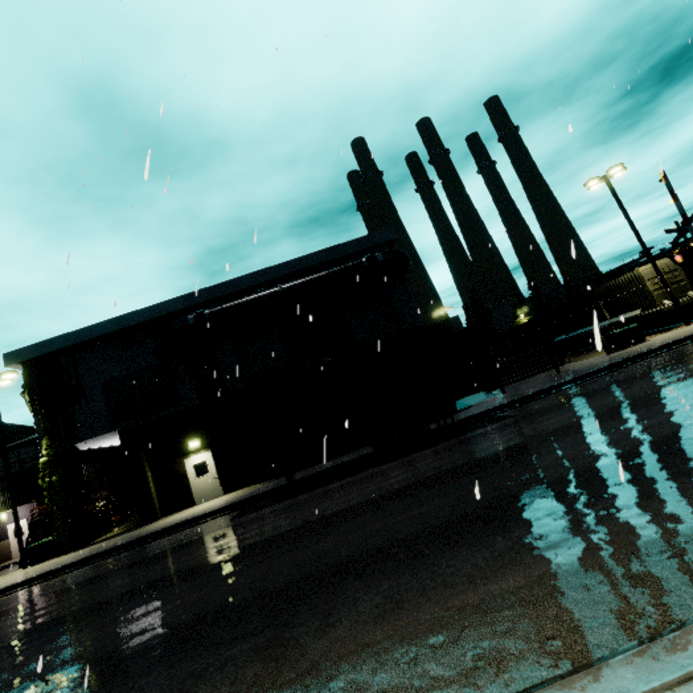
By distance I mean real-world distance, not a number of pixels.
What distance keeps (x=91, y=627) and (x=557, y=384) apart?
18.1 m

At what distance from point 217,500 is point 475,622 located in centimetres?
1859

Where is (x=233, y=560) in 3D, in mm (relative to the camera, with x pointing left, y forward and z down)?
(2562, 9528, 4728)

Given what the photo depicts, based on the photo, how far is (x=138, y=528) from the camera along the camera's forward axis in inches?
813

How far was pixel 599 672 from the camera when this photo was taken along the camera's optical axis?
277cm

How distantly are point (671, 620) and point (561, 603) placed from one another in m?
0.85

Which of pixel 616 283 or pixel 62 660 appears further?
pixel 616 283

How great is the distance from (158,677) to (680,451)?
7884 mm

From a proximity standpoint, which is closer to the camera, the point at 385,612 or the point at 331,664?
the point at 331,664

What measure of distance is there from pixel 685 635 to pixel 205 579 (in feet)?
27.0

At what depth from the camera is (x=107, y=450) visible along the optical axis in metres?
30.2

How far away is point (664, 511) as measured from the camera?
5.19 meters

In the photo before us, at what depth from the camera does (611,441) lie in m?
8.70

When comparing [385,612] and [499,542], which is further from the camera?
[499,542]

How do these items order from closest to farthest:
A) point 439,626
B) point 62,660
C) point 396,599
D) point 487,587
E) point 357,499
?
point 439,626 < point 487,587 < point 396,599 < point 62,660 < point 357,499

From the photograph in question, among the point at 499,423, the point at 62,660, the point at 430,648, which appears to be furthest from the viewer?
the point at 499,423

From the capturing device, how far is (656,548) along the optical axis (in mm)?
4491

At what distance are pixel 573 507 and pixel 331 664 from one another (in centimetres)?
383

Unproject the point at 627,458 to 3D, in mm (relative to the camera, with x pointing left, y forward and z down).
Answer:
(-4541, 7399, 1800)

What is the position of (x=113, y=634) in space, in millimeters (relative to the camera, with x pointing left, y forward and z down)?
(4081, 7346, 4974)

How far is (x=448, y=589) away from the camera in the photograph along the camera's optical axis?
16.5ft

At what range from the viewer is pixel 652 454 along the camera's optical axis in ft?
23.6

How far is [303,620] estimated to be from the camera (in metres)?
5.45
